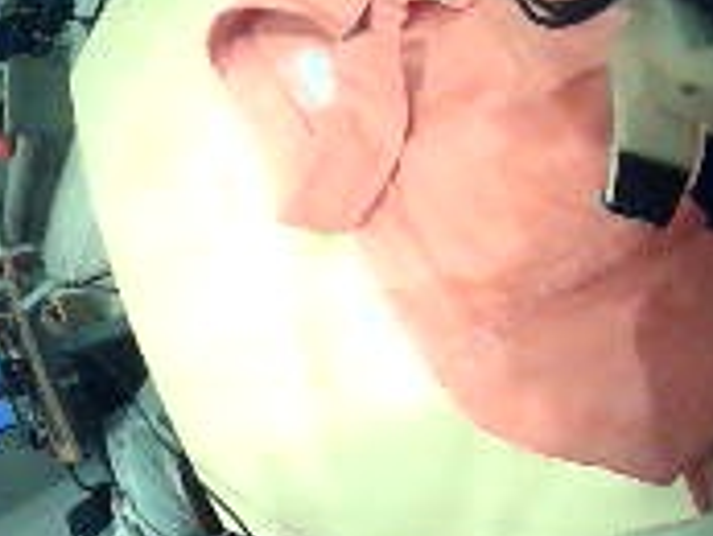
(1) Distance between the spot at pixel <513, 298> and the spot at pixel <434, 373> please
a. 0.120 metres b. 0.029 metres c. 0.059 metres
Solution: c
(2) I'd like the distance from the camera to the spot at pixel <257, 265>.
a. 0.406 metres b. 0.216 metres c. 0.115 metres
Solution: b
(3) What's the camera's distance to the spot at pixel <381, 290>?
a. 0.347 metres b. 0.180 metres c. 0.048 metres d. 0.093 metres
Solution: b
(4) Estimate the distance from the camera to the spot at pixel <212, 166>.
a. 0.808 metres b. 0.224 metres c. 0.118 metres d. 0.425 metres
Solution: b
